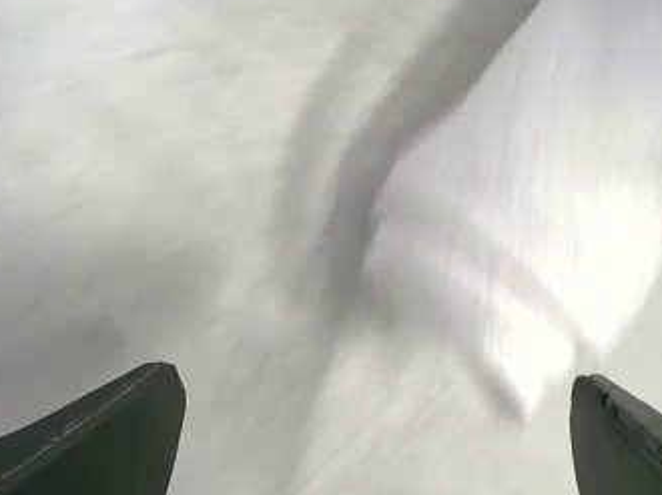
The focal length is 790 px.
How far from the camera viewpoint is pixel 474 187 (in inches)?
7.09

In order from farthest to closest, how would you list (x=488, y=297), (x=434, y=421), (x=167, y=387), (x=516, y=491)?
1. (x=516, y=491)
2. (x=434, y=421)
3. (x=488, y=297)
4. (x=167, y=387)

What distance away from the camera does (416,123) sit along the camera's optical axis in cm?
23.4

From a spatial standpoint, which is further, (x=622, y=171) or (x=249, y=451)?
(x=249, y=451)

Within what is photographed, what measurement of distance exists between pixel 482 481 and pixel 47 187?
0.604 feet

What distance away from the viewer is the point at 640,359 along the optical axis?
0.34 meters

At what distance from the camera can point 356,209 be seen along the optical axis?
0.23m

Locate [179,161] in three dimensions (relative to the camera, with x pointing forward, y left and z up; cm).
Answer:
(19.0, 3.5, 2.0)

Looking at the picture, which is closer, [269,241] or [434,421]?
[269,241]

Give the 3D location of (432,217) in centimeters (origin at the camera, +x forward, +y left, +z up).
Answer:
(18.4, -2.4, 0.7)

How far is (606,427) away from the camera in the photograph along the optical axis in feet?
0.39

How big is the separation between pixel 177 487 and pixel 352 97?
11.3 centimetres

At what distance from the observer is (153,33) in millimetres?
182

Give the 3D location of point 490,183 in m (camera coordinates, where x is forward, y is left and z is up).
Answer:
(0.180, -0.037, 0.015)

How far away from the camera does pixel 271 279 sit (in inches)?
8.30

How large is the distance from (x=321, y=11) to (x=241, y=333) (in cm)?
8.6

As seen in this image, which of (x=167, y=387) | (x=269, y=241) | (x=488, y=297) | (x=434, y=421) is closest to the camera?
(x=167, y=387)

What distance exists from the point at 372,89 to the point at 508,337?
8.2 centimetres

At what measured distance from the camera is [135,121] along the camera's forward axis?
18.3 cm

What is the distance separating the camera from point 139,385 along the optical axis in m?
0.13

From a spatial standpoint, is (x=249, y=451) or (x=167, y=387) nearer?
(x=167, y=387)

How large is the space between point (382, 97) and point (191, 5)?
0.201 ft

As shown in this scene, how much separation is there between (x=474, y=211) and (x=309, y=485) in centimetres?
10.0
